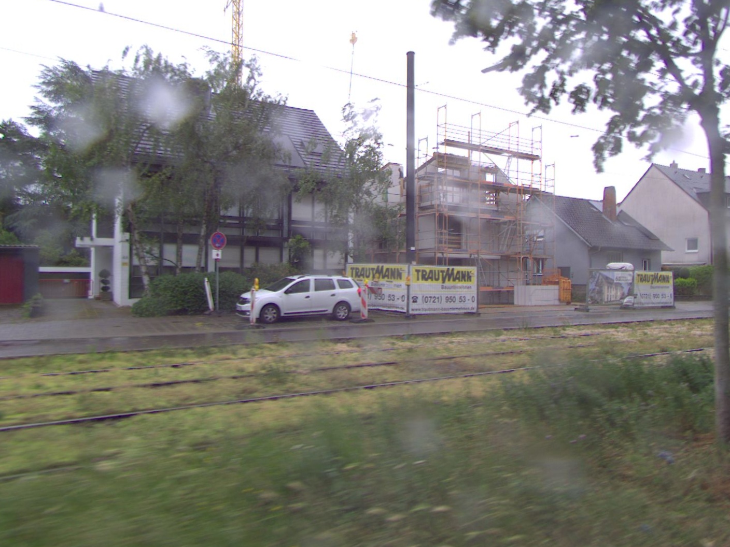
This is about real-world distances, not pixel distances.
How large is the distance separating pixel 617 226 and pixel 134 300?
3642 centimetres

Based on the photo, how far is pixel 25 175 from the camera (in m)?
42.8

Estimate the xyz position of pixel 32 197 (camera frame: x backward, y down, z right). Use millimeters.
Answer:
(-42229, -6190, -28035)

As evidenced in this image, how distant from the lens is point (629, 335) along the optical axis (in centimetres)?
1284

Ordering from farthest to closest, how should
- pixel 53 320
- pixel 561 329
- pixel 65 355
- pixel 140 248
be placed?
pixel 140 248
pixel 53 320
pixel 561 329
pixel 65 355

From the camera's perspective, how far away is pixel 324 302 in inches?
694

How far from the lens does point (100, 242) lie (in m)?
25.0

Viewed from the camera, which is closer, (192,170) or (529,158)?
(192,170)

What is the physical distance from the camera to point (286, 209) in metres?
25.7

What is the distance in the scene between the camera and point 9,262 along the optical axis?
21738 mm

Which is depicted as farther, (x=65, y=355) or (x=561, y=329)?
(x=561, y=329)

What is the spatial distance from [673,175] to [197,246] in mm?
46141

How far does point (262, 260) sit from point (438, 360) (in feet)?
45.6

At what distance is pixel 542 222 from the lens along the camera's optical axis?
34366 millimetres

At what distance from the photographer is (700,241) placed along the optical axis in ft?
148

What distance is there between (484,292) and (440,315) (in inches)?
585

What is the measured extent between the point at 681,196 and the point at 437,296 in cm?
3832

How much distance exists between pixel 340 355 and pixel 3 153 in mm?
47492

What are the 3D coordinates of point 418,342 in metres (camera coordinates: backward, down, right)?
(-11.31, 1.46, 1.18)

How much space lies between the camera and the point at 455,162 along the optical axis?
103ft

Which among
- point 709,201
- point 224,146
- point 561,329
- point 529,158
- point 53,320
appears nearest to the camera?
point 561,329

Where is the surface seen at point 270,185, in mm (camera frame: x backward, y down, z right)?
(-18967, -3171, -3562)

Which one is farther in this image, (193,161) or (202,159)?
(193,161)
